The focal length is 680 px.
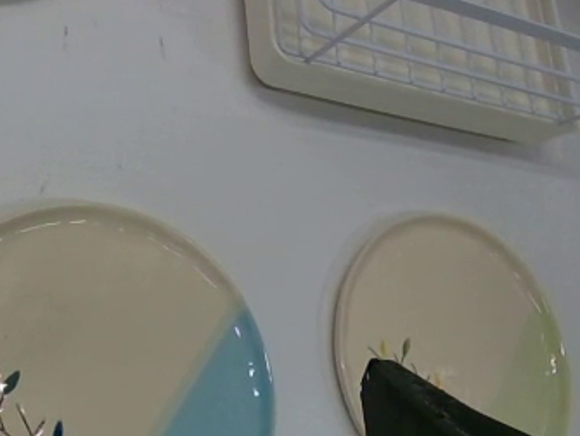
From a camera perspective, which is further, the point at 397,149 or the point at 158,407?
the point at 397,149

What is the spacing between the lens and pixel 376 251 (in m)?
0.47

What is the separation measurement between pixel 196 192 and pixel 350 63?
0.14m

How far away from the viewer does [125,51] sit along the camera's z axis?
16.85 inches

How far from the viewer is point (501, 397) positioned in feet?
1.62

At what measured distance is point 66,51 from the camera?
405 mm

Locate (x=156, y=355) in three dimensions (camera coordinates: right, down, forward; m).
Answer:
(-0.074, 0.076, 0.365)

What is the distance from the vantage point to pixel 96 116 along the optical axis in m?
0.40

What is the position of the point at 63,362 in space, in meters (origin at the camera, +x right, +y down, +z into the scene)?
(-0.117, 0.074, 0.336)

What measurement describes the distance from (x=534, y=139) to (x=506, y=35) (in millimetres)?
97

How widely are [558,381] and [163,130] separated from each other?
1.134 ft

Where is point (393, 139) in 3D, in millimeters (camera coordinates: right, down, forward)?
(75, -57, 529)

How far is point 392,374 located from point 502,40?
53.5 cm

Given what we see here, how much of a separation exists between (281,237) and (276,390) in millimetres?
99

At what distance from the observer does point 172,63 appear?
44.4 cm

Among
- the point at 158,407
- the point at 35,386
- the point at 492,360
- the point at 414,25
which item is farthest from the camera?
the point at 414,25

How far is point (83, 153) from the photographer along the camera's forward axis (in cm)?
38.8

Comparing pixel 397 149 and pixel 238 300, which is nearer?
pixel 238 300

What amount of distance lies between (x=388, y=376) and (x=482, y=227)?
0.42 metres

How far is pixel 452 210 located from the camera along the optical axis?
0.54 meters

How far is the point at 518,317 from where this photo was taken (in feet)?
1.73

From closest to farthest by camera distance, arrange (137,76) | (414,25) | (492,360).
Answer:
1. (137,76)
2. (492,360)
3. (414,25)

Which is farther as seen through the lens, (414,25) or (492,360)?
(414,25)
